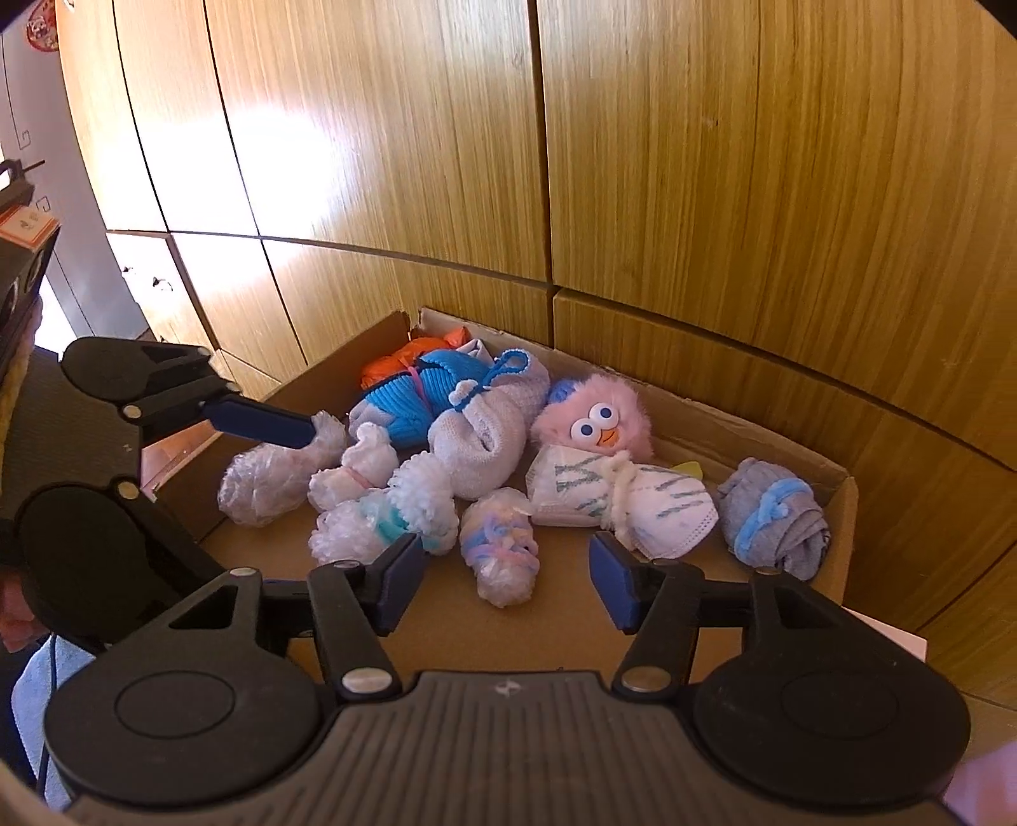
- For my depth test, please say which of the shallow cardboard box and the pink plush is the farther object. Answer in a sentence.
- The pink plush is the more distant one.
- I need the width of the pink plush. Use cm. Roughly is fine. Tell me briefly.
- About 5 cm across.
- Let me check the distance from the pink plush at pixel (x=602, y=417) to the shallow cardboard box at pixel (x=450, y=629). Use cm. Roughly is fine. Answer in a sentence.
- It comes to 12 cm.
